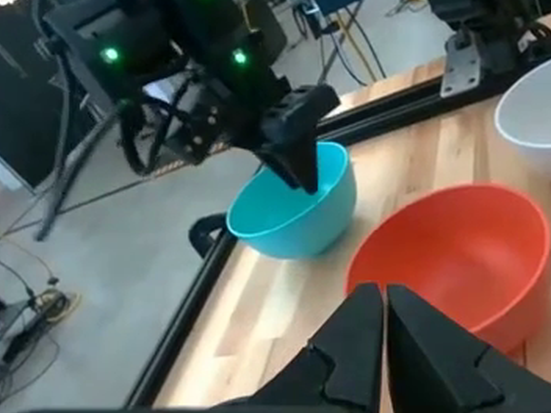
From the wrist camera, does the light blue bowl at pixel x=279, y=233 show up left or right of the gripper?
[1] left [2] right
=> [1]
Looking down from my wrist, is the red bowl at pixel x=460, y=247 off to my left?
[1] Yes [2] No
=> [2]
What's the approach distance from the fingertips to the light blue bowl at pixel x=279, y=233?
[1] 70.6 cm [2] 137.5 cm [3] 36.3 cm [4] 267.7 cm
=> [3]
Robot, how far forward along the approach axis is the red bowl at pixel x=460, y=247 from your fingertips?
[1] 17.9 cm [2] 28.6 cm
=> [2]
